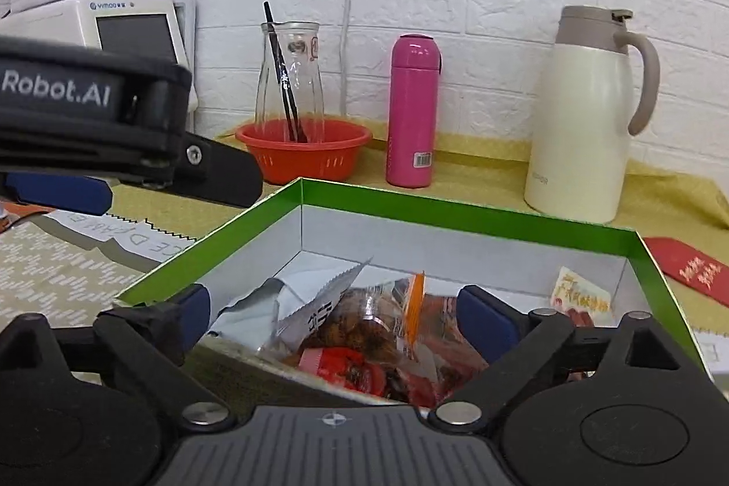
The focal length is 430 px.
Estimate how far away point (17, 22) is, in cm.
59.5
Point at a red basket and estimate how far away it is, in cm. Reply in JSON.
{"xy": [283, 162], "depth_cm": 53.2}
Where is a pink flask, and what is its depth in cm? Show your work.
Position in the image: (415, 57)
Endpoints: (389, 109), (436, 112)
Span in pixels = sqrt((436 - 389)^2 + (112 - 109)^2) = 47 px
Actual span ≈ 6.2 cm
Distance from the camera = focal length * actual span / span in pixels = 430 * 6.2 / 47 = 56.7 cm
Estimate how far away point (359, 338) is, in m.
0.207
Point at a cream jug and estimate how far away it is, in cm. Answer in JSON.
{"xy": [586, 123], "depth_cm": 43.5}
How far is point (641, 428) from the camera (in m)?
0.044
